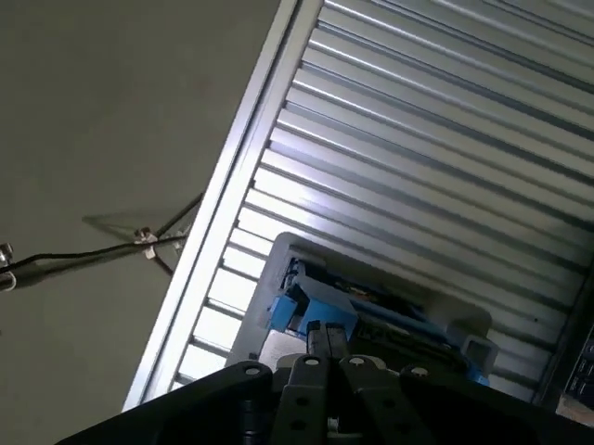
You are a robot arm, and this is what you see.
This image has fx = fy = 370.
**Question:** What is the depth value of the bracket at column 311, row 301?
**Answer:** 18.9 cm

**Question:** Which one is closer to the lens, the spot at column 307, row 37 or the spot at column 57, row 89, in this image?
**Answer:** the spot at column 307, row 37

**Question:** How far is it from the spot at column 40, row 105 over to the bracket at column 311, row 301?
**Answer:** 122.0 cm

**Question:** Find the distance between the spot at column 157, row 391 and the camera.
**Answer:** 34.6 cm

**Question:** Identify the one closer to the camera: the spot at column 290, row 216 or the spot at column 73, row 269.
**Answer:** the spot at column 290, row 216

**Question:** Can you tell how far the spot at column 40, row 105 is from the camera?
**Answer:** 106.2 cm

